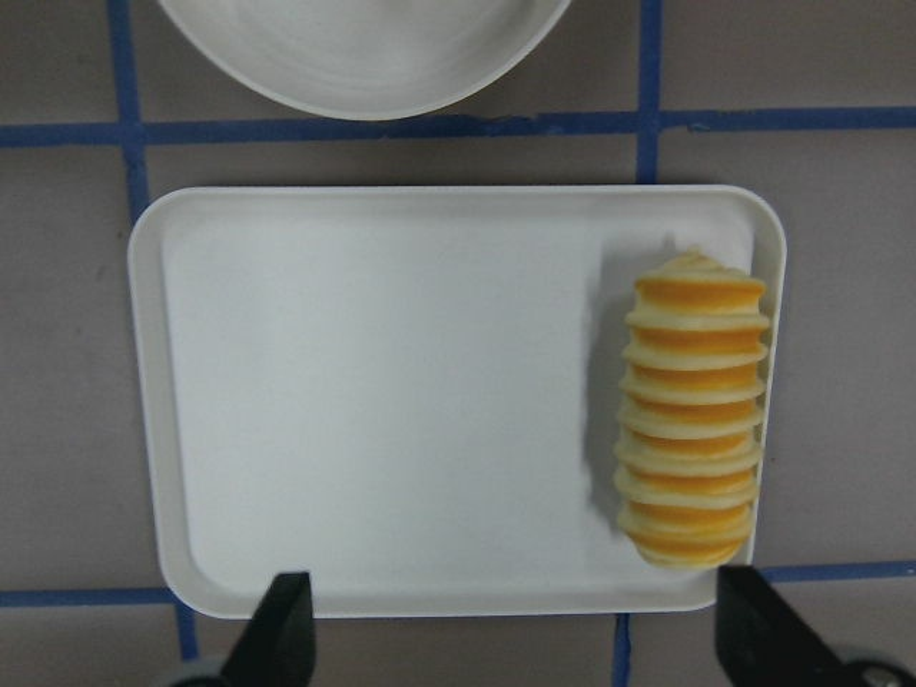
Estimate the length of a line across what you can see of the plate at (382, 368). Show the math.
Physical span: about 22.8 cm
Edge pixels: (456, 188), (459, 615)
Span in pixels = sqrt((459 - 456)^2 + (615 - 188)^2) = 427 px
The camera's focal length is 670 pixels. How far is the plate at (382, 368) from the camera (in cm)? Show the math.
Depth = focal length * physical span / span in pixels = 670 * 22.8 / 427 = 35.8 cm
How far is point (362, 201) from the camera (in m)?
0.316
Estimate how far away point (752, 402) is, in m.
0.308
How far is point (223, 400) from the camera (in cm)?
33.8
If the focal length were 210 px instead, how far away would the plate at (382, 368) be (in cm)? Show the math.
Depth = focal length * physical span / span in pixels = 210 * 22.8 / 427 = 11.2 cm
